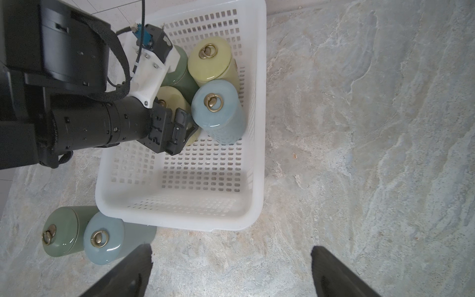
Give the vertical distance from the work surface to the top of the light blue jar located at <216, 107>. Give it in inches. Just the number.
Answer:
4.1
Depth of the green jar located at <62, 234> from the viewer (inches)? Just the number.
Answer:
11.3
